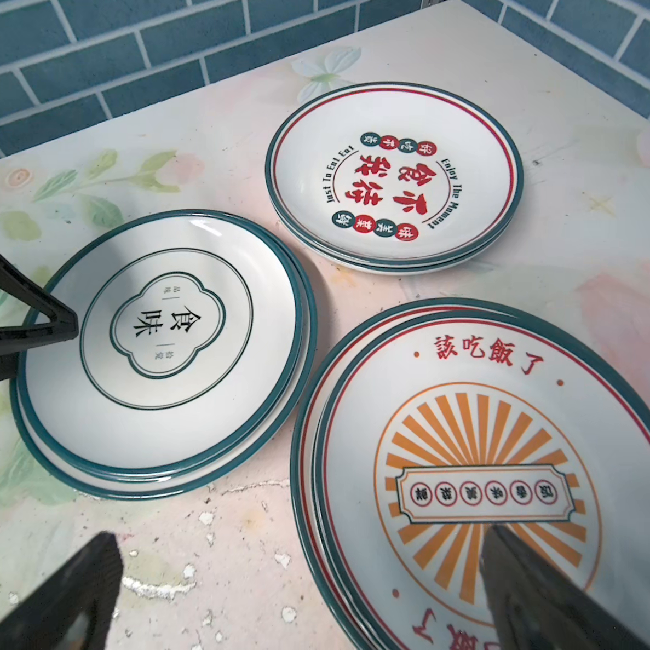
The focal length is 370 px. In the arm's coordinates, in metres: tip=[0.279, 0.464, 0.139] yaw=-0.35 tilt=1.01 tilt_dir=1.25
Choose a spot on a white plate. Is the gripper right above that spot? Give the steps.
White plate: pixel (141, 397)
Spot straight below the gripper: (301, 560)
Gap right in the picture ~ -0.103 m
Gap up in the picture ~ 0.087 m
Picture right, in the arm's axes = (cos(yaw), sin(yaw)) = (cos(-0.35), sin(-0.35)) = (0.939, -0.343)
Picture up, in the arm's axes = (-sin(yaw), cos(yaw)) = (0.343, 0.939)
Move = gap right * picture right + gap up * picture up = -0.103 * (0.939, -0.343) + 0.087 * (0.343, 0.939) = (-0.067, 0.117) m
Goal = tip + move = (0.279, 0.464) + (-0.067, 0.117) = (0.212, 0.581) m
Length of the move = sqrt((-0.067)**2 + 0.117**2) = 0.135 m
Lined up (within 0.02 m)? 0.135 >= 0.02, so no
